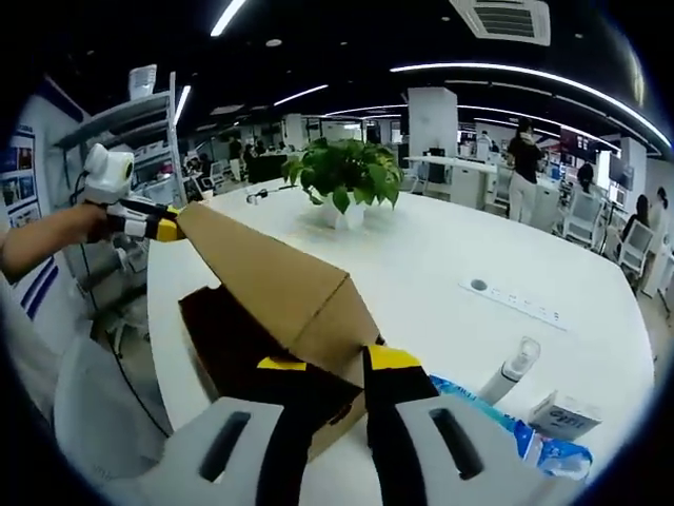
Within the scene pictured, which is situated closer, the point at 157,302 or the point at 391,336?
the point at 391,336

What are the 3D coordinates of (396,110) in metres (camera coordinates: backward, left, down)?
(-5.047, -1.587, -3.769)

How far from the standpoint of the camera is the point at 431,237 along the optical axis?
62.9cm

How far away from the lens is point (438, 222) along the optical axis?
2.385 feet

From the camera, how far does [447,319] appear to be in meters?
0.34

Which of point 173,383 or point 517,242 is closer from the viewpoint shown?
point 173,383

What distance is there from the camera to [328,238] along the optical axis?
0.66 metres

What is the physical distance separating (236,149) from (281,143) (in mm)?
1319

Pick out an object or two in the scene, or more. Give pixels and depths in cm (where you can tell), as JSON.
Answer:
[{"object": "blue soft tissue pack", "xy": [495, 422]}, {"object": "socket strip", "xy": [520, 299], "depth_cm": 34.8}, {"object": "small bottle", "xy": [511, 369], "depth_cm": 15.1}, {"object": "lid", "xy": [274, 279]}, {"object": "white carton", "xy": [557, 413]}]

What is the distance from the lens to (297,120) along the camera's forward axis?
17.801ft

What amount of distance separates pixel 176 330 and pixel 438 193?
171.10 inches

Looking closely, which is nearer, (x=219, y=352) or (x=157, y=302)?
(x=219, y=352)

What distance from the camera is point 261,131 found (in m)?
5.51

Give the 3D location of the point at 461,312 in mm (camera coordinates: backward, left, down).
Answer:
(-354, -229, 118)

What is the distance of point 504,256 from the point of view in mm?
500

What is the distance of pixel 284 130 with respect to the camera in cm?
544.3

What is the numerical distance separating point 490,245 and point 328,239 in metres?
0.50

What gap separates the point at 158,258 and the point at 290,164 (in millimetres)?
588
